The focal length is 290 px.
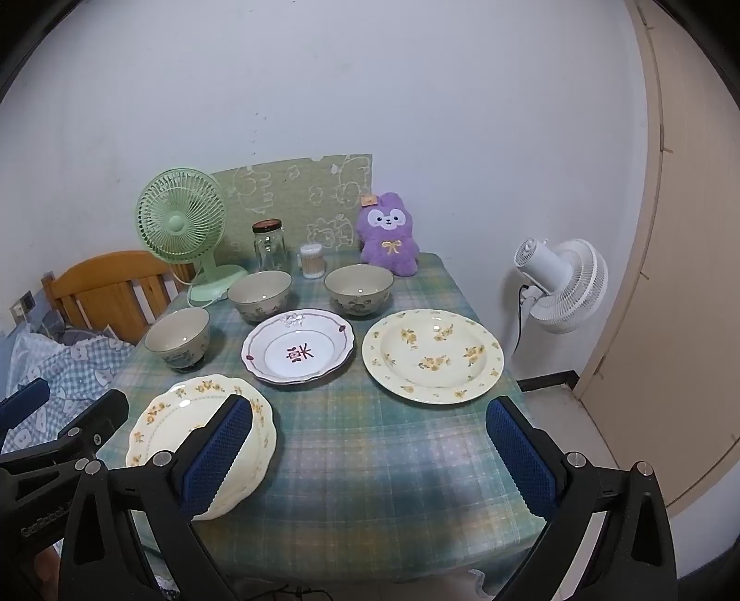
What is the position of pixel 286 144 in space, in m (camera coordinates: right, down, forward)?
(-0.204, -0.433, 0.604)

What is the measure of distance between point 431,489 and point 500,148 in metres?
0.800

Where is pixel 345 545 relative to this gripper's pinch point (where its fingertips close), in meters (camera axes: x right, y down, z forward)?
(-0.023, 0.182, 0.078)

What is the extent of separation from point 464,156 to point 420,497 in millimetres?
756

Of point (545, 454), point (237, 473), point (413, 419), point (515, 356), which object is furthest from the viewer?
point (515, 356)

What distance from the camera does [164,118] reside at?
0.488 m

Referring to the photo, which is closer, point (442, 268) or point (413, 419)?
point (413, 419)

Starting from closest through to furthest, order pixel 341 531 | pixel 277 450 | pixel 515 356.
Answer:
pixel 341 531, pixel 277 450, pixel 515 356

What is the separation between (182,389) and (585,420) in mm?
1535

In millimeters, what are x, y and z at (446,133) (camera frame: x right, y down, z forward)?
(202, -472, 605)

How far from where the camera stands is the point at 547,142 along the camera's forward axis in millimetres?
599

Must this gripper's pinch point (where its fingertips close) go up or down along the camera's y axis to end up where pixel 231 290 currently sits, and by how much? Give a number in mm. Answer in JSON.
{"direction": "up", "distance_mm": 87}

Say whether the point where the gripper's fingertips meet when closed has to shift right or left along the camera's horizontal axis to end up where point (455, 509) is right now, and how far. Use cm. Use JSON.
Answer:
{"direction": "right", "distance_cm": 8.8}

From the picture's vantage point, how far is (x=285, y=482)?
265 mm

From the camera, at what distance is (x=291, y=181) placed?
661 millimetres

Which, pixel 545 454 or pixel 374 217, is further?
pixel 374 217

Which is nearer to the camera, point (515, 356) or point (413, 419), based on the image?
point (413, 419)

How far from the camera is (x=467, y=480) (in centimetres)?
26.0

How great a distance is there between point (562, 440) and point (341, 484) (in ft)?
3.907

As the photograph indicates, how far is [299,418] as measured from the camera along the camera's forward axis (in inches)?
13.44

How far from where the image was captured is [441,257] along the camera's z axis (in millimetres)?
807

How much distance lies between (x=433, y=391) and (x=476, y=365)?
3.80 inches

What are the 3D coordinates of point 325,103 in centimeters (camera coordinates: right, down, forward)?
(-10.5, -52.4, 55.0)

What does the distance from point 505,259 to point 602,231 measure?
458mm

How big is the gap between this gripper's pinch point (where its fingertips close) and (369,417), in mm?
232

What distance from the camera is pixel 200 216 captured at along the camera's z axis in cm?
47.2

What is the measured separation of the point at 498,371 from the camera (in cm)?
35.3
